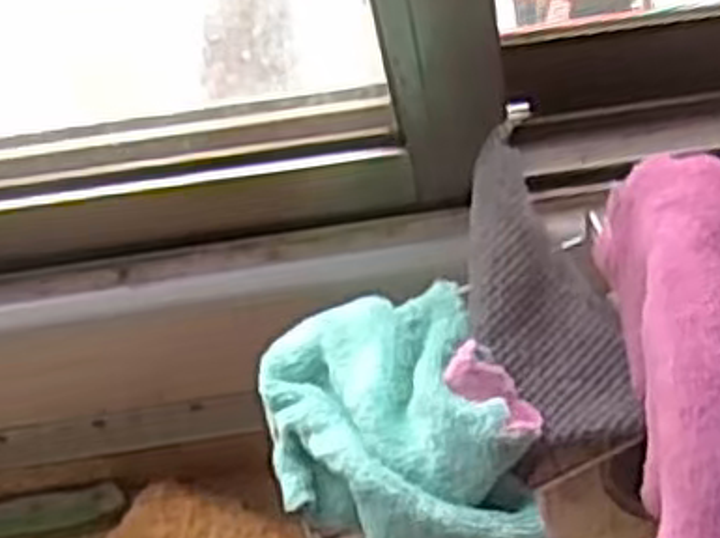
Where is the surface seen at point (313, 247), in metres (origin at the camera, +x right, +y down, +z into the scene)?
(-0.024, -0.012, 0.644)

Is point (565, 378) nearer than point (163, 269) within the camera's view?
Yes

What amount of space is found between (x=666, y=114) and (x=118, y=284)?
46.1 cm

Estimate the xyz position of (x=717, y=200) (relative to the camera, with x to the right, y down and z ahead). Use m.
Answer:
(0.120, -0.022, 0.390)

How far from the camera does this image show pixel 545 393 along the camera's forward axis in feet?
1.635

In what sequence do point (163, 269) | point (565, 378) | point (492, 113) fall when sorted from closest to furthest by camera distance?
point (565, 378) → point (492, 113) → point (163, 269)

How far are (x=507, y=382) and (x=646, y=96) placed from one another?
1.558 feet

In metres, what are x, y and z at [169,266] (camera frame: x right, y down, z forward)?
(-0.098, -0.003, 0.647)

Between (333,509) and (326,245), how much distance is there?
0.511 feet

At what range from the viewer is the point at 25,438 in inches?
29.58

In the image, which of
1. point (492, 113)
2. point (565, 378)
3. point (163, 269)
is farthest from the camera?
point (163, 269)

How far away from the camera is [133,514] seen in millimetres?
700

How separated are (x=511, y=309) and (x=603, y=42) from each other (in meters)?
0.442

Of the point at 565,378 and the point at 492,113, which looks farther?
the point at 492,113

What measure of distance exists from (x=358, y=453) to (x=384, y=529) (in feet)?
0.107

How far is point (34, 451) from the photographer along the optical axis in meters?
0.754

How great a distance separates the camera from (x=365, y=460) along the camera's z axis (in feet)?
1.660

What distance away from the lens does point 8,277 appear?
2.168ft

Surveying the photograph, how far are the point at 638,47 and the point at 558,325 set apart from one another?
0.436 meters

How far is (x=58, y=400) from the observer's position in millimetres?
735

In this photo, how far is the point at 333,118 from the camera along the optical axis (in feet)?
1.931

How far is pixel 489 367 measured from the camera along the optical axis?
0.492m
